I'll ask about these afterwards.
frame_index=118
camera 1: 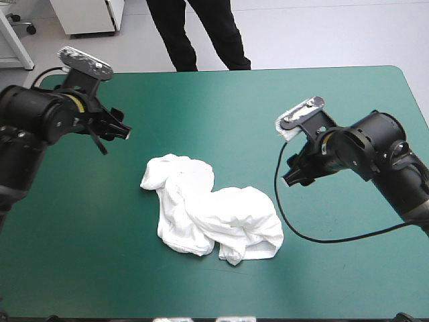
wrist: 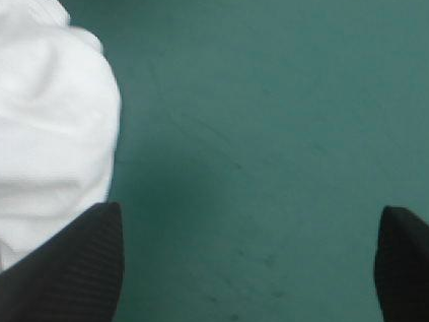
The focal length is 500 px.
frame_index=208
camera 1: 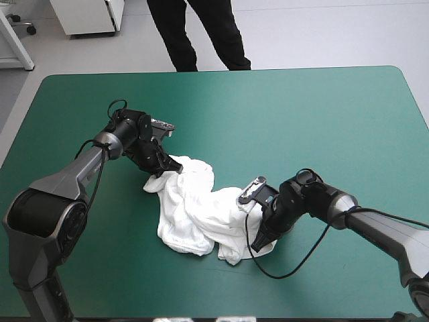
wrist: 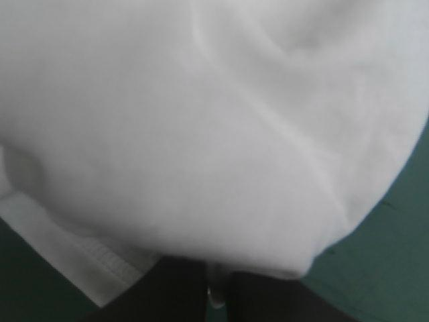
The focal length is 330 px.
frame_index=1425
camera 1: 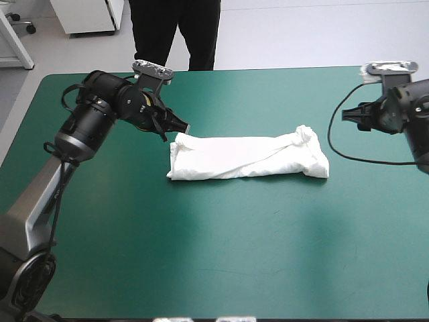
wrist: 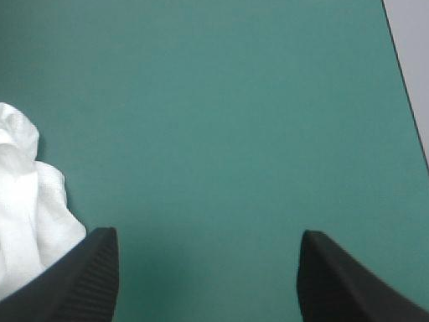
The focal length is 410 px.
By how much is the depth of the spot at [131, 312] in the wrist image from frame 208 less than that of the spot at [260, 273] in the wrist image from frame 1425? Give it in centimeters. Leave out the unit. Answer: 28.1
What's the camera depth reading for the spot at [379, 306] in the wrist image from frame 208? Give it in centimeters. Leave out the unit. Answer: 11.3
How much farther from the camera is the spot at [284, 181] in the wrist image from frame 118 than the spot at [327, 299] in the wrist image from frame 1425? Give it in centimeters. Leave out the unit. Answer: 24.7
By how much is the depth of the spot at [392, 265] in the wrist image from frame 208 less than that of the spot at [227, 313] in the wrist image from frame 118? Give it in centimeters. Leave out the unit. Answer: 23.4
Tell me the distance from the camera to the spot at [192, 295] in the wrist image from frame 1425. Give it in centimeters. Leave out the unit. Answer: 33.0
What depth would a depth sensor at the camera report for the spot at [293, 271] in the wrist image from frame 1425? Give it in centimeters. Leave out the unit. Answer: 34.7
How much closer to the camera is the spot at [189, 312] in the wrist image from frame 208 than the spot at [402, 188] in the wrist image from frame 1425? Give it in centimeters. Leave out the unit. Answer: 31.9
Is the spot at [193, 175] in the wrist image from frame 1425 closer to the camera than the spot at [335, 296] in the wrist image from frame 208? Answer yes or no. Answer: No.
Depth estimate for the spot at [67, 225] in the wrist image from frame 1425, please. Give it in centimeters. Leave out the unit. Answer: 32.2
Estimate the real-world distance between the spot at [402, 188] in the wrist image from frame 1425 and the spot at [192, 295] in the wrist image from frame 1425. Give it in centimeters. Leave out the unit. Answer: 21.0
